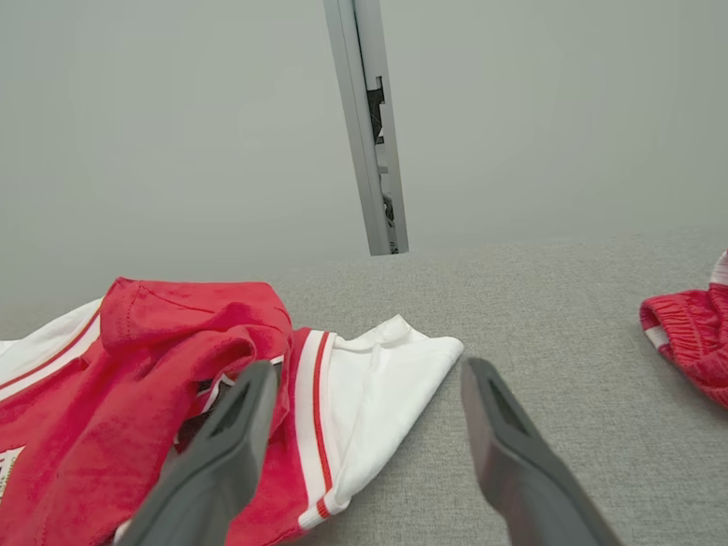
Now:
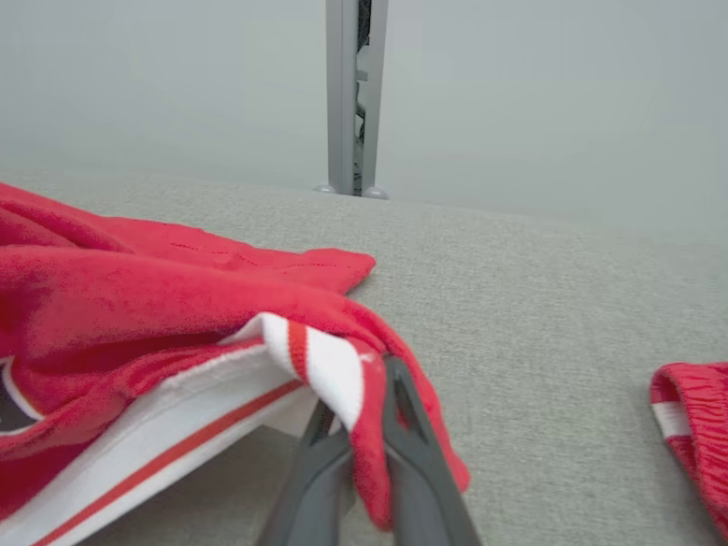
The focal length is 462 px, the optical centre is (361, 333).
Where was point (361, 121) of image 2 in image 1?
[386, 205]
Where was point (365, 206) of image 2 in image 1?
[407, 257]
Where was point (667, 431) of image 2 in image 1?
[657, 344]
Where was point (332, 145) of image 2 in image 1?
[368, 226]
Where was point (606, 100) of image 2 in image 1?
[587, 139]
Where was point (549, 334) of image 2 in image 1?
[562, 306]
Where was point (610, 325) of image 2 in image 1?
[609, 292]
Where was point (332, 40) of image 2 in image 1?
[355, 150]
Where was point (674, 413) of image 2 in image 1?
[660, 332]
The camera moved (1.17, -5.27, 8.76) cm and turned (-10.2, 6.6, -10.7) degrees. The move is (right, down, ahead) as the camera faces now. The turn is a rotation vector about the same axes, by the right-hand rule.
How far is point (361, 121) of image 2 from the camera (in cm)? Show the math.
In image 1: (386, 205)
Lens distortion: small
Corrected for the turn = (386, 205) rotated by (10.2, -6.6, 10.7) degrees = (366, 114)
Shift in y = 114 - 121 = -7 px, too small to triangulate
Depth ≈ 59.1 cm
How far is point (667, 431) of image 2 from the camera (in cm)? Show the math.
In image 1: (657, 344)
Lens distortion: small
Corrected for the turn = (657, 344) rotated by (10.2, -6.6, 10.7) degrees = (588, 311)
Shift in y = 311 - 431 = -120 px
Pixels from centre = 311 - 333 = -22 px
Depth = (focal length · move down - pixels from centre · move ahead) / shift = (462 · (-5.27) - (-22) · 8.76) / (-120) = (-2434.74 - (-192.72)) / (-120) = -2242.02 / (-120) = 18.7 cm
